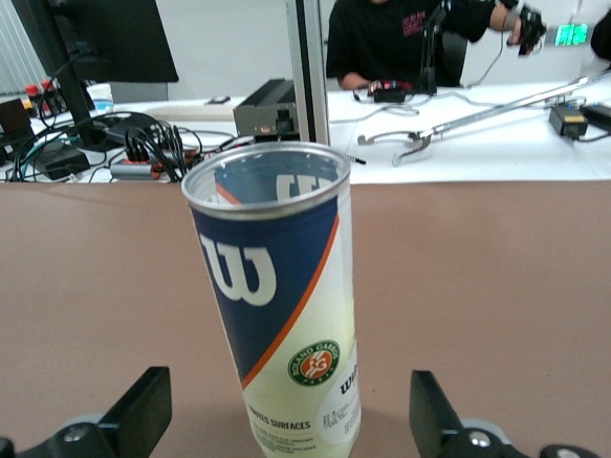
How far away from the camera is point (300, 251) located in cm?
16.6

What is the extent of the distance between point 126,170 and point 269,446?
68.3 cm

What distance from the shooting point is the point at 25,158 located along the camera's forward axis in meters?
0.892

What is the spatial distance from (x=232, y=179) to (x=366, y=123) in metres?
0.819

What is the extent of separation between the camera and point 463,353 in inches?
13.38

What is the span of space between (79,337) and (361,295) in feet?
0.945

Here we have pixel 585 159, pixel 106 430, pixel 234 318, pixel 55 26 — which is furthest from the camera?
pixel 55 26

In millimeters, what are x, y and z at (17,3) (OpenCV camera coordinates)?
(-653, -511, 949)

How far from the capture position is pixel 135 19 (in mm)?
861

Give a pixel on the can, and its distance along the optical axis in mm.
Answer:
(283, 319), 182 mm

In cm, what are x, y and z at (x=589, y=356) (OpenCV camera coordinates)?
(23.3, 10.5, 32.2)

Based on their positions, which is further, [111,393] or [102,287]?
[102,287]

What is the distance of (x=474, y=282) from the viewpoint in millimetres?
419

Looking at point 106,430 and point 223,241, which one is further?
point 223,241

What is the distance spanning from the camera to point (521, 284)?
1.338ft

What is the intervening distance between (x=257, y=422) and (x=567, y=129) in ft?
2.639

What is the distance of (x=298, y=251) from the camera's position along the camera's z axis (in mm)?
165

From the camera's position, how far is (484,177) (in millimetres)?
646
